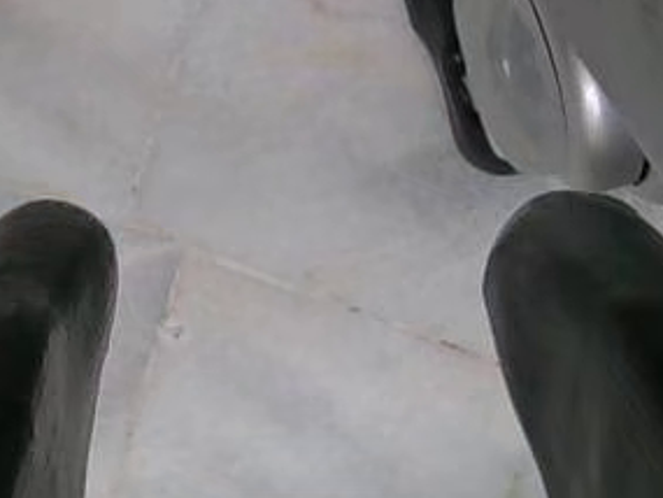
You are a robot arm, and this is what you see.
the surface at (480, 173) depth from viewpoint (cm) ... 61.8
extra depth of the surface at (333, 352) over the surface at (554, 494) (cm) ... 55.3
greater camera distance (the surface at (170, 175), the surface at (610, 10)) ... surface at (170, 175)
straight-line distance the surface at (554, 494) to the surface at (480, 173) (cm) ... 53.3
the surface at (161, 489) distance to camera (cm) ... 67.7
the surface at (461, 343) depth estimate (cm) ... 64.7
